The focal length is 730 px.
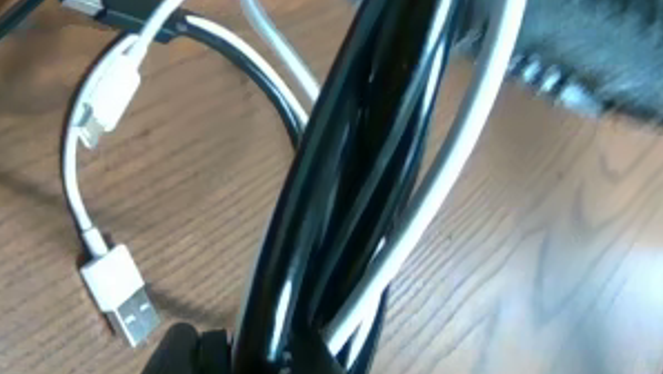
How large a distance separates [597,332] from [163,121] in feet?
1.32

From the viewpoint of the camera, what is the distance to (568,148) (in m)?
0.52

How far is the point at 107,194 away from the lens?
0.20m

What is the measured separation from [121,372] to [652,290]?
0.56 meters

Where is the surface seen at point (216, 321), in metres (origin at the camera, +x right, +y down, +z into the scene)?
(-0.038, 0.043, 0.236)

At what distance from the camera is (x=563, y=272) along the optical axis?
1.613 ft

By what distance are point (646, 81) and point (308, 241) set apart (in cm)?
6.4

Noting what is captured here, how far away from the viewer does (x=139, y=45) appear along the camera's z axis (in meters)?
0.20

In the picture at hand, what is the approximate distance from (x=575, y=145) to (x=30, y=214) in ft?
1.43

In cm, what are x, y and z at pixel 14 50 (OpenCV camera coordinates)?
(-8.5, -3.6, 18.2)

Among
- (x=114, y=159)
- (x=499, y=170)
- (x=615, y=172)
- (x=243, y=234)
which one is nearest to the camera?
(x=114, y=159)

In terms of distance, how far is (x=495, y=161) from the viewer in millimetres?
424

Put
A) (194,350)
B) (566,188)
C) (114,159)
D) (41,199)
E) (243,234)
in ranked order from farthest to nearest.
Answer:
(566,188), (243,234), (114,159), (41,199), (194,350)

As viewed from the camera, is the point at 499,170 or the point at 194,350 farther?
the point at 499,170

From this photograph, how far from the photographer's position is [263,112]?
0.26m

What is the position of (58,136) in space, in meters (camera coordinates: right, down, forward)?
(-0.075, -0.014, 0.191)

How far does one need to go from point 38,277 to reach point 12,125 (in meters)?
0.04

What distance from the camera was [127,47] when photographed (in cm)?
20.5

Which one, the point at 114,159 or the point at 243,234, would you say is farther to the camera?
the point at 243,234

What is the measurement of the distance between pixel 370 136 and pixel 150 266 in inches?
5.58

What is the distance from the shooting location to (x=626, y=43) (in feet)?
0.38

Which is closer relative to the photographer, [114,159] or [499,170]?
[114,159]

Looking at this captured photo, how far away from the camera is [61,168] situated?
19.1cm
